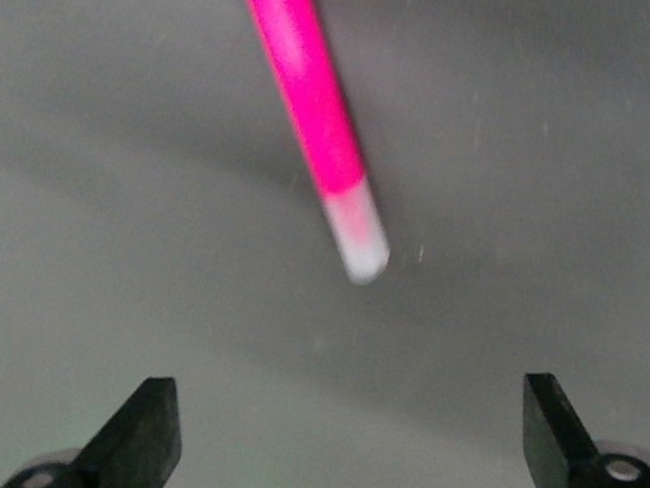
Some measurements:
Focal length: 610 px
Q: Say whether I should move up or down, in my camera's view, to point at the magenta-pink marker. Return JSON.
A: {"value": "up"}
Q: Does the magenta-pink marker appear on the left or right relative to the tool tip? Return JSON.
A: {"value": "left"}
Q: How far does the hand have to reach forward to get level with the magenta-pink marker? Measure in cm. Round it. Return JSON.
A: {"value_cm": 1}
